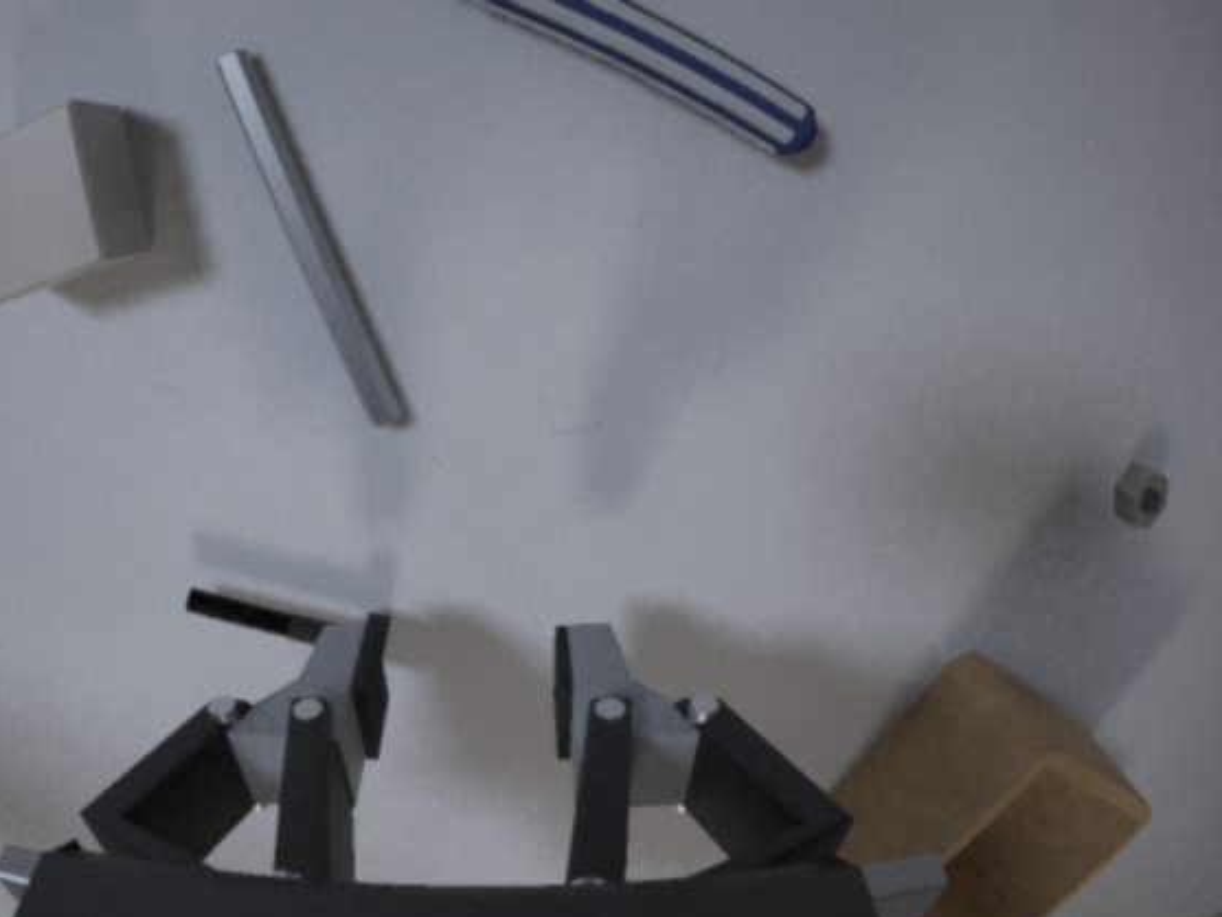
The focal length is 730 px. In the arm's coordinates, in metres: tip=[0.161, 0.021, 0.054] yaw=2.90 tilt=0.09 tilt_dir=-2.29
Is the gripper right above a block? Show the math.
Block: at (53, 198)
Going straight down, the gripper lands at: (469, 599)
Gap right in the picture ≈ -0.068 m
Gap up in the picture ≈ 0.092 m
Picture right, in the arm's axes = (cos(yaw), sin(yaw)) = (cos(2.90), sin(2.90)) = (-0.971, 0.239)
Picture up, in the arm's axes = (-sin(yaw), cos(yaw)) = (-0.239, -0.971)
Move = gap right × picture right + gap up × picture up = -0.068 × (-0.971, 0.239) + 0.092 × (-0.239, -0.971) = (0.044, -0.106) m
Target = tip + move = (0.161, 0.021) + (0.044, -0.106) = (0.205, -0.085) m
Length of the move = √(0.044² + (-0.106)²) = 0.115 m
Lined up (within 0.02 m)? 0.115 ≥ 0.02, so no
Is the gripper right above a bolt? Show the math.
Bolt: at (270, 617)
Going straight down, the gripper lands at: (469, 599)
Gap right in the picture ≈ -0.043 m
Gap up in the picture ≈ 0.002 m
Picture right, in the arm's axes = (cos(yaw), sin(yaw)) = (cos(2.90), sin(2.90)) = (-0.971, 0.239)
Picture up, in the arm's axes = (-sin(yaw), cos(yaw)) = (-0.239, -0.971)
Move = gap right × picture right + gap up × picture up = -0.043 × (-0.971, 0.239) + 0.002 × (-0.239, -0.971) = (0.041, -0.012) m
Target = tip + move = (0.161, 0.021) + (0.041, -0.012) = (0.202, 0.009) m
Length of the move = √(0.041² + (-0.012)²) = 0.043 m
Lined up (within 0.02 m)? 0.043 ≥ 0.02, so no
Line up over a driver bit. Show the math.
Driver bit: at (306, 235)
Going straight down, the gripper lands at: (469, 599)
Gap right in the picture ≈ -0.027 m
Gap up in the picture ≈ 0.079 m
Picture right, in the arm's axes = (cos(yaw), sin(yaw)) = (cos(2.90), sin(2.90)) = (-0.971, 0.239)
Picture up, in the arm's axes = (-sin(yaw), cos(yaw)) = (-0.239, -0.971)
Move = gap right × picture right + gap up × picture up = -0.027 × (-0.971, 0.239) + 0.079 × (-0.239, -0.971) = (0.007, -0.083) m
Target = tip + move = (0.161, 0.021) + (0.007, -0.083) = (0.168, -0.062) m
Length of the move = √(0.007² + (-0.083)²) = 0.083 m
Lined up before moving (within 0.02 m)? 0.083 ≥ 0.02, so no
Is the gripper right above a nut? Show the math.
Nut: at (1133, 492)
Going straight down, the gripper lands at: (469, 599)
Gap right in the picture ≈ 0.178 m
Gap up in the picture ≈ 0.025 m
Picture right, in the arm's axes = (cos(yaw), sin(yaw)) = (cos(2.90), sin(2.90)) = (-0.971, 0.239)
Picture up, in the arm's axes = (-sin(yaw), cos(yaw)) = (-0.239, -0.971)
Move = gap right × picture right + gap up × picture up = 0.178 × (-0.971, 0.239) + 0.025 × (-0.239, -0.971) = (-0.179, 0.018) m
Target = tip + move = (0.161, 0.021) + (-0.179, 0.018) = (-0.018, 0.039) m
Length of the move = √((-0.179)² + 0.018²) = 0.180 m
Lined up (within 0.02 m)? 0.180 ≥ 0.02, so no
